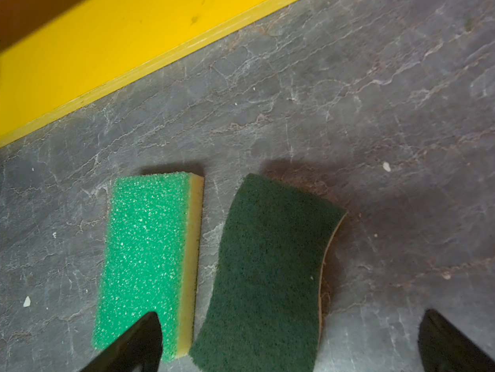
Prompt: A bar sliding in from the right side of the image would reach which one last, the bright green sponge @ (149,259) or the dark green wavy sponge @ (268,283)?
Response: the bright green sponge

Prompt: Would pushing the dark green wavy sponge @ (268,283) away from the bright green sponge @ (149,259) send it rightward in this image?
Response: yes

